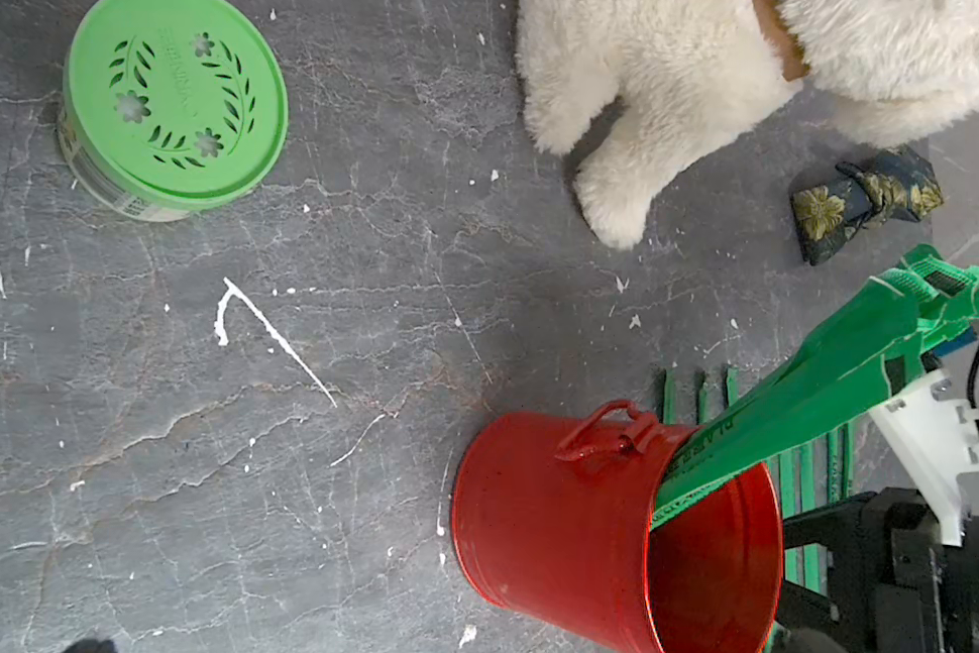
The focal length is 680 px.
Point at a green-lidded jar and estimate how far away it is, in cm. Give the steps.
Pixel: (178, 86)
Endpoints: (63, 93), (288, 109)
Apparent span = √((288 − 63)² + (109 − 93)²) = 226 px
Physical span ≈ 6.8 cm
Distance = focal length × physical span ÷ apparent span = 680 × 6.8 ÷ 226 = 20.5 cm
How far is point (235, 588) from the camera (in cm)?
26.2
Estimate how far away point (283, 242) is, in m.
0.284
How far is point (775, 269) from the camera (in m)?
0.525
